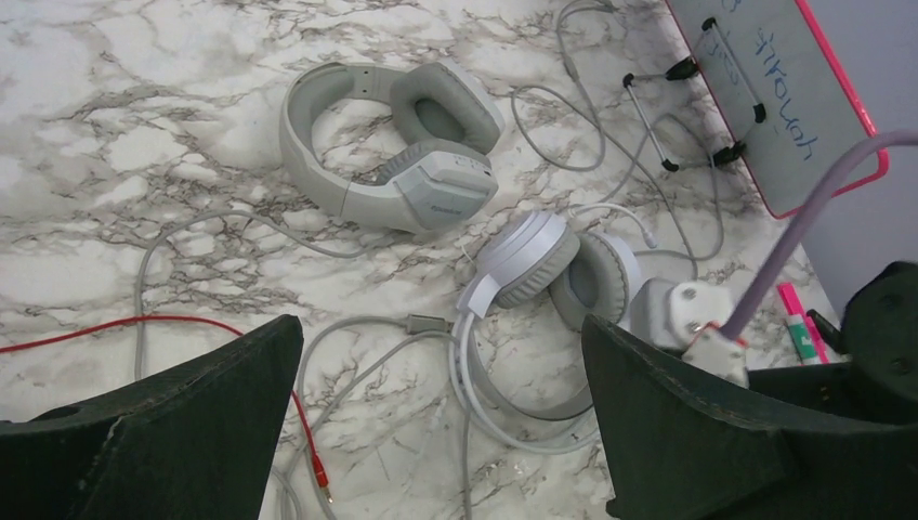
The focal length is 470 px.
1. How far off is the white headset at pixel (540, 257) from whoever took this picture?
Around 409 millimetres.
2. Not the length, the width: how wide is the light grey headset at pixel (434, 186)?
Around 194 millimetres.
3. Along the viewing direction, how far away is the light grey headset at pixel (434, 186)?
Around 398 millimetres.
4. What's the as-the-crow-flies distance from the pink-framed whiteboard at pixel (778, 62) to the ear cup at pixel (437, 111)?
Around 377 millimetres.
